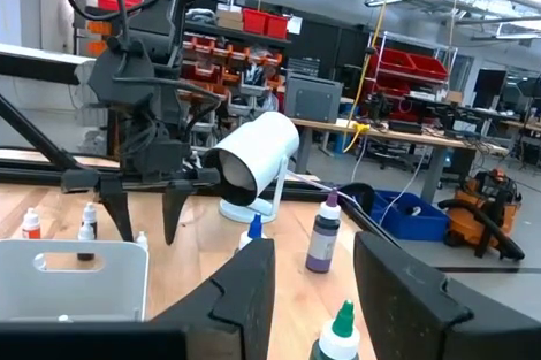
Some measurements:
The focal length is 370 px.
Which lateral side of the small bottle seen at (x=327, y=222), as seen in the photo, are the fingertips on?
left
Would a 0.16 meters advance along the gripper axis move the fingertips beyond the level of the small bottle seen at (x=327, y=222)?
No.
